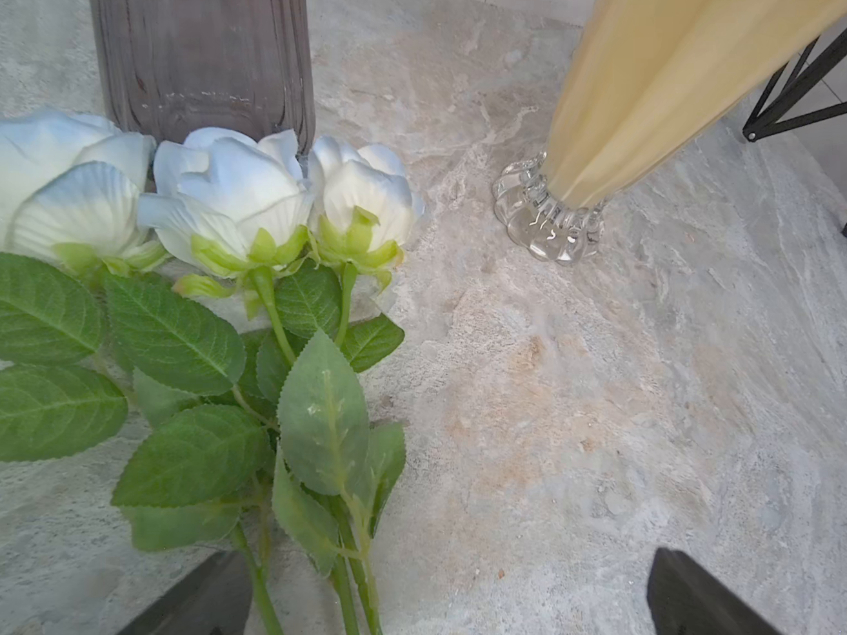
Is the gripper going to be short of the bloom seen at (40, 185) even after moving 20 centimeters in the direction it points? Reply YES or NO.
NO

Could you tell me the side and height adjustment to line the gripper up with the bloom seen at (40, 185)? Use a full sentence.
Centering the claw on the bloom seen at (40, 185) means moving it 15.0 centimeters left and 5.7 centimeters up.

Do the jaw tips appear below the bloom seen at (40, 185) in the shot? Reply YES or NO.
YES.

